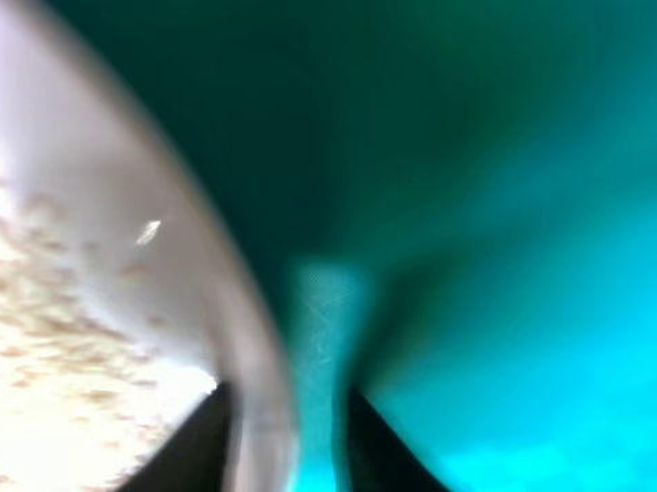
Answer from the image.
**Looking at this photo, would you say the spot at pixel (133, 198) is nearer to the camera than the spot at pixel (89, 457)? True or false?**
True.

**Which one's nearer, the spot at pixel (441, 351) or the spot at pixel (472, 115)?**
The spot at pixel (472, 115).

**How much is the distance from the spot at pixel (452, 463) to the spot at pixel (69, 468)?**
Around 9.1 cm.

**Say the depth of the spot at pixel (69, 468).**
Around 9.6 cm.

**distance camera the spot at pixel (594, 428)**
Around 10.4 cm.

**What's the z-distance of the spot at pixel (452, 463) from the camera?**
Around 11.1 cm.

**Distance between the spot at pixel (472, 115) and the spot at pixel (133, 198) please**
Around 5.2 cm.

